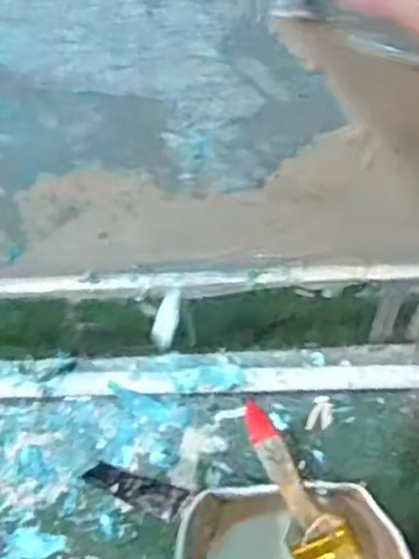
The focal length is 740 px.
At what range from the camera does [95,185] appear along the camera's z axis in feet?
1.731

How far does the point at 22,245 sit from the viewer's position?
1.899ft

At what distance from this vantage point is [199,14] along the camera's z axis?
1.402 feet

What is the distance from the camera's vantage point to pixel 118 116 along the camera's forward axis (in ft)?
1.583

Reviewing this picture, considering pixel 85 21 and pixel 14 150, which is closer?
pixel 85 21

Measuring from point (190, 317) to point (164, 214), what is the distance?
126 mm

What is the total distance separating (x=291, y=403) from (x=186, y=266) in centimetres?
16.3

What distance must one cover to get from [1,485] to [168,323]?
7.91 inches

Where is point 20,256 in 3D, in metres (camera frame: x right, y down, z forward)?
(-0.148, -0.017, 0.591)

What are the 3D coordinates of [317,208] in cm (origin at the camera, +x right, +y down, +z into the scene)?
(8.0, -5.2, 55.4)

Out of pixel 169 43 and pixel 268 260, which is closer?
pixel 169 43

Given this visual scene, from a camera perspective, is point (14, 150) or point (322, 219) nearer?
point (14, 150)

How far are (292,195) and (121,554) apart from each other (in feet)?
1.038

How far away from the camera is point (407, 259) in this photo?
60.5cm

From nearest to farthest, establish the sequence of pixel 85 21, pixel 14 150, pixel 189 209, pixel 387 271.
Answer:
pixel 85 21 < pixel 14 150 < pixel 189 209 < pixel 387 271

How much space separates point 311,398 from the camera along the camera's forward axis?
0.663 m

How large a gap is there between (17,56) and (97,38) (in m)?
0.048

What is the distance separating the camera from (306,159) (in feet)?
1.685

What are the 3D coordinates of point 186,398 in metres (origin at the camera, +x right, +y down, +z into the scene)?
(-0.021, 0.109, 0.673)

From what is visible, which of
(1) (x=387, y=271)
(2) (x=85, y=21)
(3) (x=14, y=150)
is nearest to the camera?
(2) (x=85, y=21)

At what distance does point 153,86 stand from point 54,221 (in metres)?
0.142

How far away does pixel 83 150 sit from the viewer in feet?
1.652

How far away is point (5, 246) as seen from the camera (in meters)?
0.579
